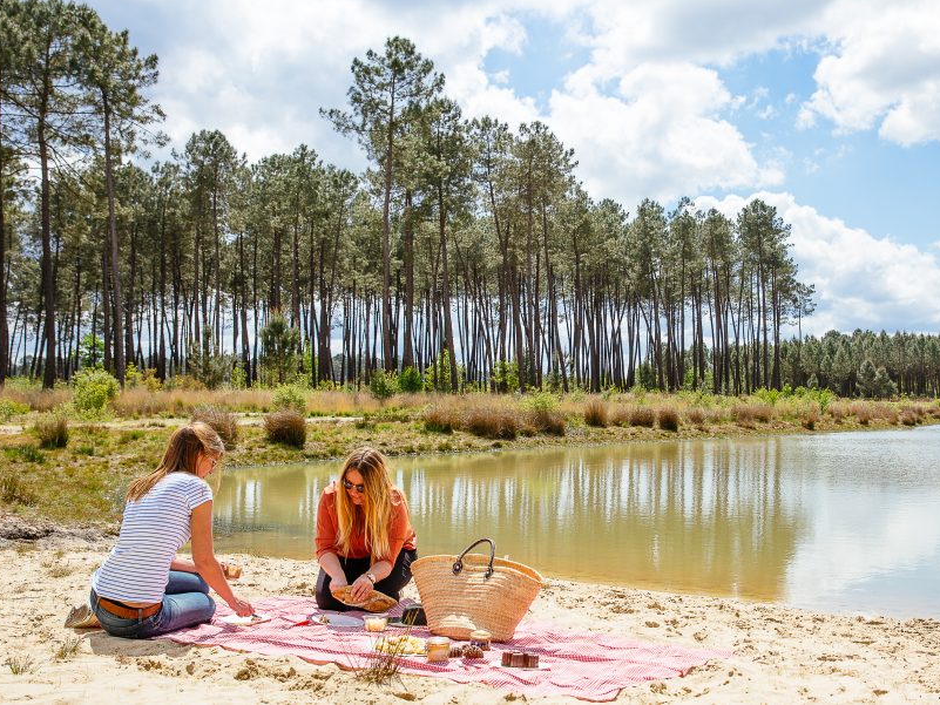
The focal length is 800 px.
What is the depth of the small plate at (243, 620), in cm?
526.2
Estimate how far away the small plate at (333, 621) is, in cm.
546.5
